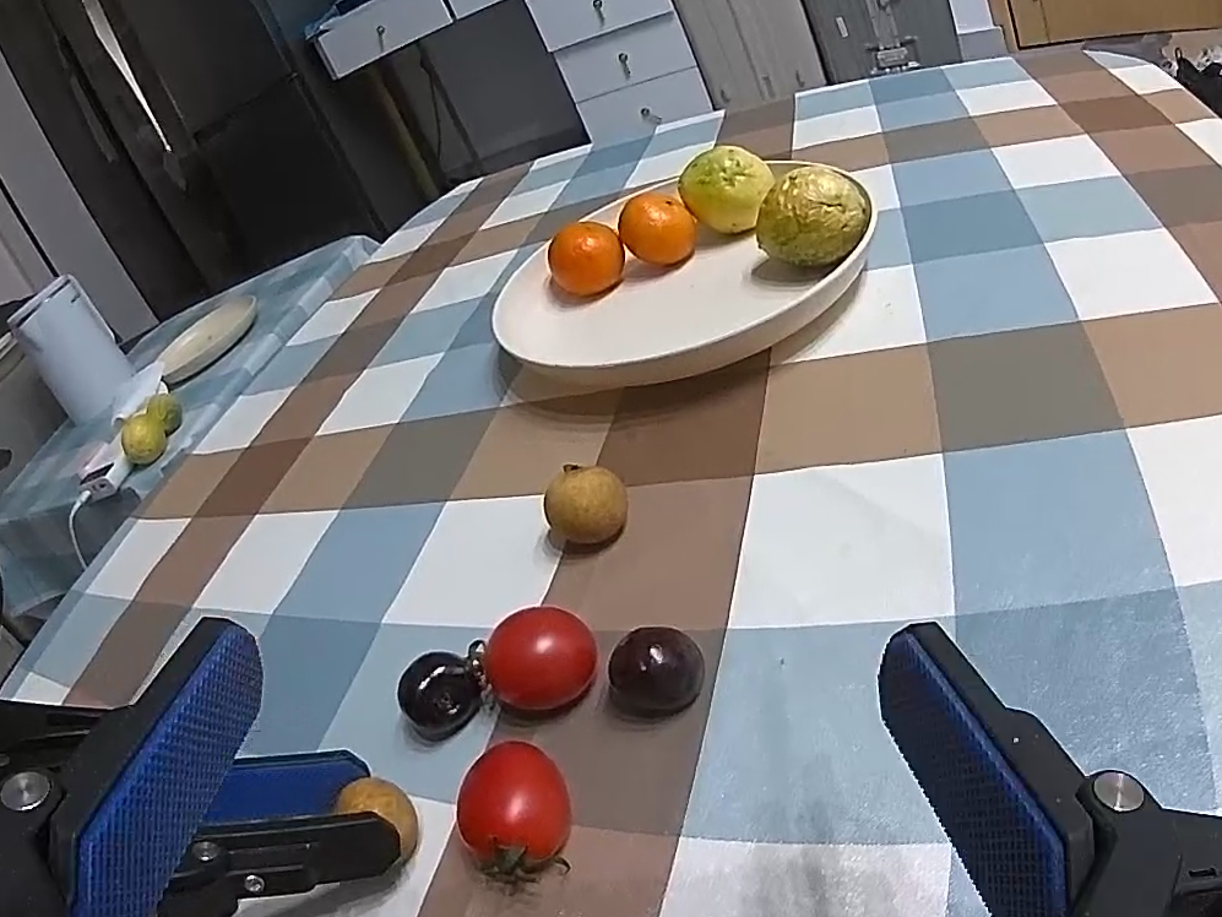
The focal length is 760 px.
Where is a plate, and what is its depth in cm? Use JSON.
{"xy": [668, 324], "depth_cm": 36.0}
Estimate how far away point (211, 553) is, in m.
0.37
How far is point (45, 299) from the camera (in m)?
0.99
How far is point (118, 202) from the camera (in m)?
2.60
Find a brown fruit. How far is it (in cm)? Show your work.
Location: (586, 506)
Endpoints: (543, 505), (626, 505)
Apparent size = 626 - 543 = 83 px
Physical size ≈ 2.8 cm
Distance from the camera = focal length * physical size / apparent size = 760 * 2.8 / 83 = 25.6 cm
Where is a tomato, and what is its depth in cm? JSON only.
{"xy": [511, 810], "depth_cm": 16.4}
